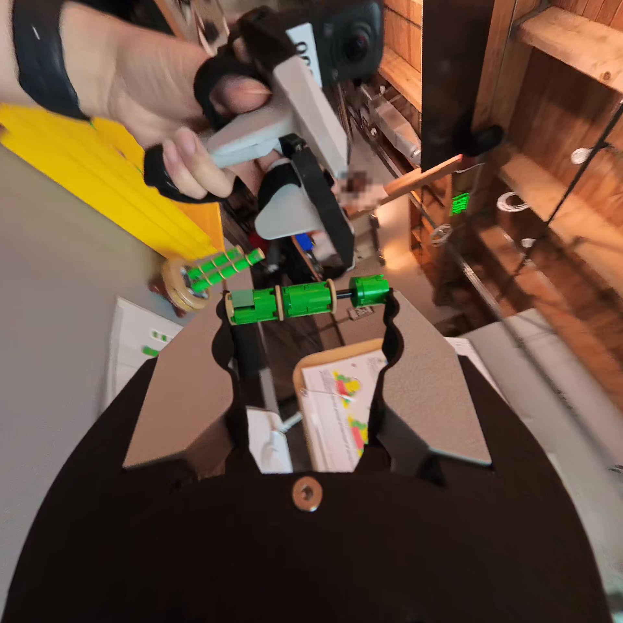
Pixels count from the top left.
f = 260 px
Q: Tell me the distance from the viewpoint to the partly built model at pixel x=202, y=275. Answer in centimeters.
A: 44.4 centimeters.
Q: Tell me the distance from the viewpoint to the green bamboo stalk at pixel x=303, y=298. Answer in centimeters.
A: 12.4 centimeters.
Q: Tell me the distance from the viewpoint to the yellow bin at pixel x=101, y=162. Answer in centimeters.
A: 33.4 centimeters.
